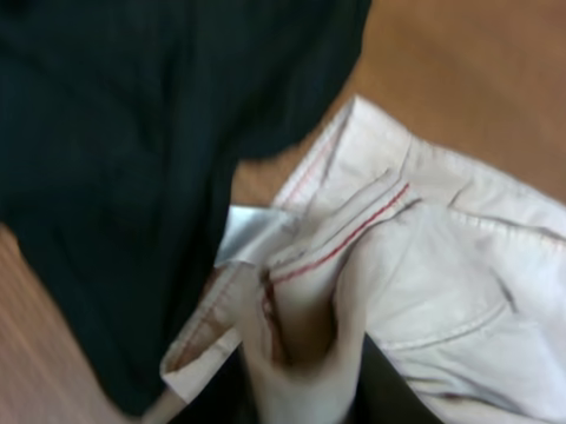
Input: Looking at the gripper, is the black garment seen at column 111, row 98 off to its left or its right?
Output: left
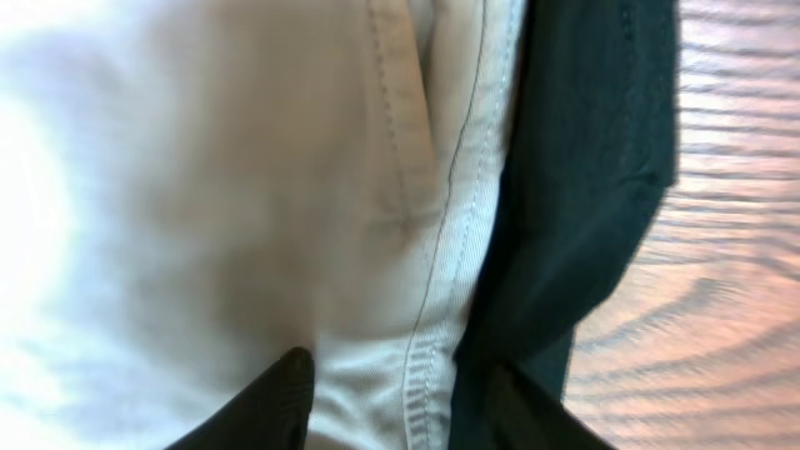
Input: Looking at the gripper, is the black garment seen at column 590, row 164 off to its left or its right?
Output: right
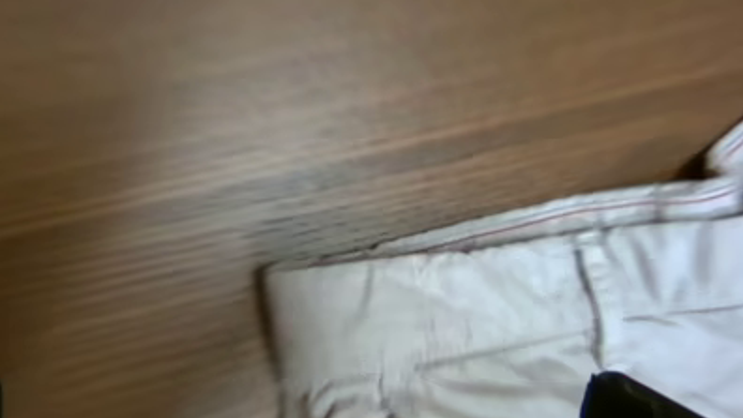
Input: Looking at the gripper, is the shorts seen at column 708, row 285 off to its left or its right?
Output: right
